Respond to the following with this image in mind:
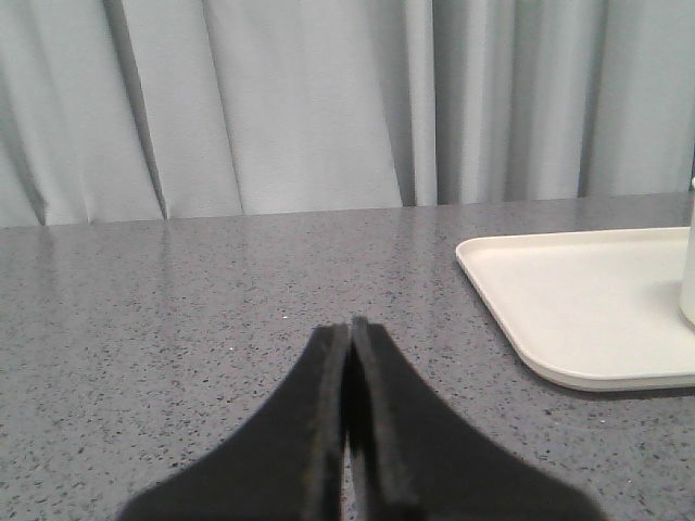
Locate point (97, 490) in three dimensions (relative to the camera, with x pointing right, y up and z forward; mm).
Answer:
(-107, -108, 228)

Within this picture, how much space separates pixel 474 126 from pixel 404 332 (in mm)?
367

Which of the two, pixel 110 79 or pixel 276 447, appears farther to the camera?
pixel 110 79

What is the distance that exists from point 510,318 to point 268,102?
38.1 centimetres

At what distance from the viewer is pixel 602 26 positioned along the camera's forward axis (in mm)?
633

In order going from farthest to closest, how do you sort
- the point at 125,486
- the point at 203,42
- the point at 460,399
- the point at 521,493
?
the point at 203,42 → the point at 460,399 → the point at 125,486 → the point at 521,493

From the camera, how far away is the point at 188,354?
0.332m

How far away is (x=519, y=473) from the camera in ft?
0.207

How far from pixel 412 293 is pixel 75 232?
39.8 centimetres

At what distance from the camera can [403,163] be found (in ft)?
2.122

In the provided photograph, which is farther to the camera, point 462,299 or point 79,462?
point 462,299

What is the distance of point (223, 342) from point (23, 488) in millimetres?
135

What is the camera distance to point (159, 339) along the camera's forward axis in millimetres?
352

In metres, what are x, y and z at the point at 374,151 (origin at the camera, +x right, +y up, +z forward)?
(0.030, 0.099, 0.622)

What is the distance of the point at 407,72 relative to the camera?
609 millimetres

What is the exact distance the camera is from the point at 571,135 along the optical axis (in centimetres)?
63.5

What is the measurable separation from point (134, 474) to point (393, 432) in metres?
0.207

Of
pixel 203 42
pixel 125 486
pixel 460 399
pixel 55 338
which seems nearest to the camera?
pixel 125 486

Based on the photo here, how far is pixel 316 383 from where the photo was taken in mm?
89

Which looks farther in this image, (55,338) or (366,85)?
(366,85)

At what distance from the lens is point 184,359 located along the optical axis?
327 millimetres

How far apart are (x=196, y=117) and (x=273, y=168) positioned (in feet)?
0.334

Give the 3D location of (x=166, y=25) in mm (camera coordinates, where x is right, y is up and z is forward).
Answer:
(-187, 218, 553)
